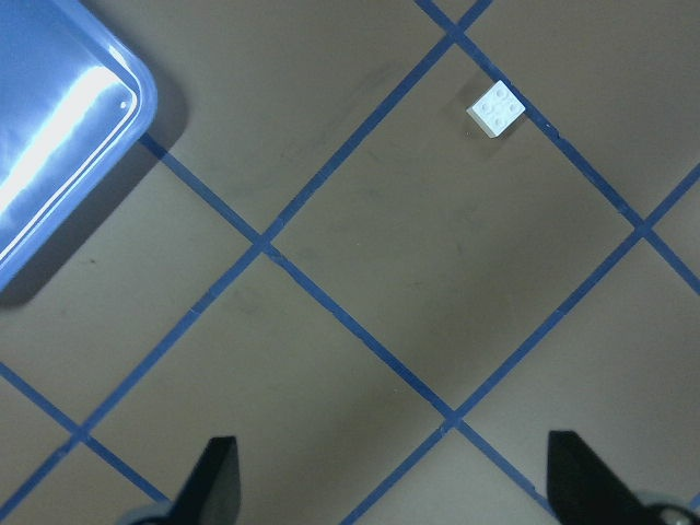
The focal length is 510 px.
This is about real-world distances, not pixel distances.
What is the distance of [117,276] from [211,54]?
0.20m

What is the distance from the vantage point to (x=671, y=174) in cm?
44.3

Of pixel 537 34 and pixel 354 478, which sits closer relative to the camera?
pixel 537 34

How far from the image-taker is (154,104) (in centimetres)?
39.4

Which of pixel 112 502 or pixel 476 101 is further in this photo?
pixel 112 502

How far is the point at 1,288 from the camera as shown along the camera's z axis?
406 mm

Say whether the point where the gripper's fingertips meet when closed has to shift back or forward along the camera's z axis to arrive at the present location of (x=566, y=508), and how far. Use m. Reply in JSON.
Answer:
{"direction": "back", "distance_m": 0.027}

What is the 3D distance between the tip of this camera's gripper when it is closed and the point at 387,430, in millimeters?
321

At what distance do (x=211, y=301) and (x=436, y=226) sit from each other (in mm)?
207

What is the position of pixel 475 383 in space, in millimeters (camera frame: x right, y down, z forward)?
(112, 110, 463)

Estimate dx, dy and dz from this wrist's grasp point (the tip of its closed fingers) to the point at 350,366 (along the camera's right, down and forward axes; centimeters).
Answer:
(-1.3, 3.6, 29.6)

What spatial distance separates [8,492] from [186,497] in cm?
47.2

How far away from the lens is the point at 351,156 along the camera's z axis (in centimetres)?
43.1

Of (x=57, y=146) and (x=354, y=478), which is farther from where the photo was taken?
(x=354, y=478)

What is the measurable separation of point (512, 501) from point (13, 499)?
1.517ft

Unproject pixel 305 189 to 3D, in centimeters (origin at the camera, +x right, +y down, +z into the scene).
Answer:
(-4.0, -6.2, 43.3)

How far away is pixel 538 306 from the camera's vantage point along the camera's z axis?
45.5 centimetres

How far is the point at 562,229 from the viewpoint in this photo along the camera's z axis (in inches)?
17.56

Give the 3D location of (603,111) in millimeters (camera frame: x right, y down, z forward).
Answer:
(214, -129, 433)

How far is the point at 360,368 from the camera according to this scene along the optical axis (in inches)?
17.99

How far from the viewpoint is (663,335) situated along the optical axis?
0.46 m

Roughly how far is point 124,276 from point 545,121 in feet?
1.26

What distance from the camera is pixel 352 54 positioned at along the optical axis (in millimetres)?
419

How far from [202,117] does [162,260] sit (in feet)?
0.41

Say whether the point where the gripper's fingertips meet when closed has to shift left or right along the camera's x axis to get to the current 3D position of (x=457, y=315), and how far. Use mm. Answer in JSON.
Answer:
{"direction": "right", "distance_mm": 82}
